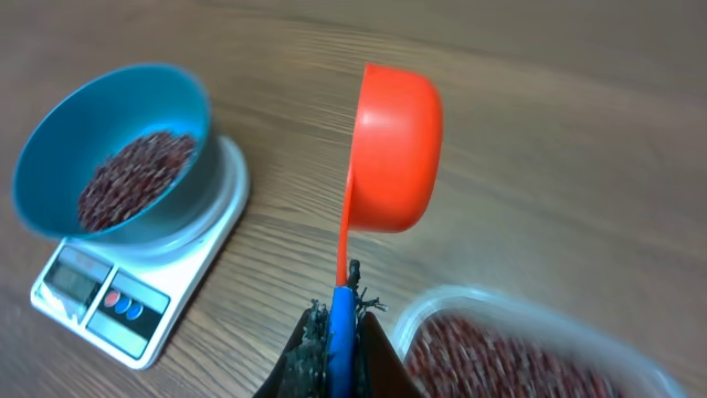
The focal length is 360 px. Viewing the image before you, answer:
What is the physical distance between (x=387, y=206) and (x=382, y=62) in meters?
0.343

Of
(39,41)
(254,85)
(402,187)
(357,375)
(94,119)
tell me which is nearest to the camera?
(357,375)

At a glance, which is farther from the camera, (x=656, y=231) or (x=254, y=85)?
(x=254, y=85)

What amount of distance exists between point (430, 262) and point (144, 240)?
23.9 centimetres

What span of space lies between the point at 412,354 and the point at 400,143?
171 mm

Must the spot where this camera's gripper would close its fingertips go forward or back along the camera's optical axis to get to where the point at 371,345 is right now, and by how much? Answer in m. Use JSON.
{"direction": "back", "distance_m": 0.024}

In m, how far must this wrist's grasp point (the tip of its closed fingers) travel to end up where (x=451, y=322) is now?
0.169

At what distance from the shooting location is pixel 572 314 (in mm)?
269

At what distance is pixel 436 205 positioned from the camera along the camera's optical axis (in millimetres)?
328

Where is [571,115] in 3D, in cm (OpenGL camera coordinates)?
(21.6, 8.0, -34.9)

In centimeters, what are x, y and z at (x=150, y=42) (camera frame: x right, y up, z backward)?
(-28.9, 22.4, -51.5)

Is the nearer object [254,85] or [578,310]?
[578,310]

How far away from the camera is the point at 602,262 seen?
283 millimetres

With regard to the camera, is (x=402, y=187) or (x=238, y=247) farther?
(x=238, y=247)

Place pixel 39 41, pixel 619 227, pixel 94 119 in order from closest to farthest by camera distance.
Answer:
1. pixel 619 227
2. pixel 94 119
3. pixel 39 41

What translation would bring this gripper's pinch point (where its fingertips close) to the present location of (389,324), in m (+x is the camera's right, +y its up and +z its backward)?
(0.031, -0.067, -0.193)

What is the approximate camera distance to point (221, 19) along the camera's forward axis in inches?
20.19

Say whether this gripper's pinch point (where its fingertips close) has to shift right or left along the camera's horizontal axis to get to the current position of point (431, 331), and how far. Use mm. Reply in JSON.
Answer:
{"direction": "right", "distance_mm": 54}

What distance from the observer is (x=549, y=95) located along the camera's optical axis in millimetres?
363

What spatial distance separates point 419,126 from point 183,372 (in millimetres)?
294

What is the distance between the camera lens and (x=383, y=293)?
0.300 m

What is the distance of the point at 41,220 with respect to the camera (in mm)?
275

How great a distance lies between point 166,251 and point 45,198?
0.347 feet

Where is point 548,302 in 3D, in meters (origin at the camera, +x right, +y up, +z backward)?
(0.153, -0.081, -0.276)

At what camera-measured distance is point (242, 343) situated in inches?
11.80

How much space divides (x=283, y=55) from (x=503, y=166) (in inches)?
11.76

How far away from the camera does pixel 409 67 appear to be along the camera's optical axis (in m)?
0.411
